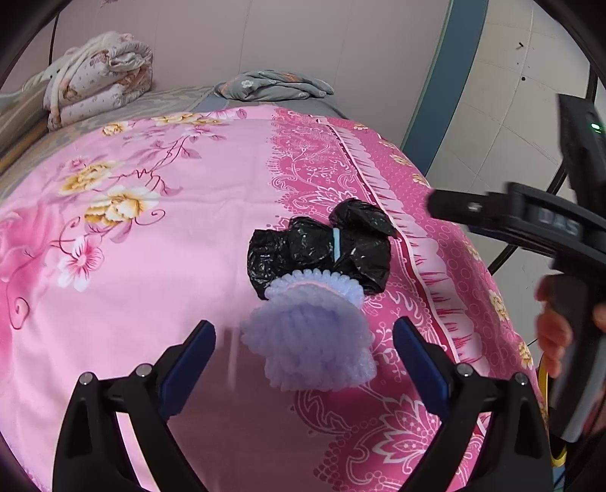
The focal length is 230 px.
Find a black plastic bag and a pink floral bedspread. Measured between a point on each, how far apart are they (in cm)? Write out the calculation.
Black plastic bag: at (306, 245), depth ≈ 16.7 cm
Pink floral bedspread: at (125, 238), depth ≈ 16.8 cm
Difference in the image plane ≈ 16.6 cm
Depth difference = 16.8 - 16.7 = 0.1 cm
Total distance = sqrt(difference in the image plane^2 + depth difference^2) = sqrt(16.6^2 + 0.1^2) = 16.6 cm
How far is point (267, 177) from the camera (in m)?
0.273
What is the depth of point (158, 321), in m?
0.134
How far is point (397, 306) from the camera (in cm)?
17.9
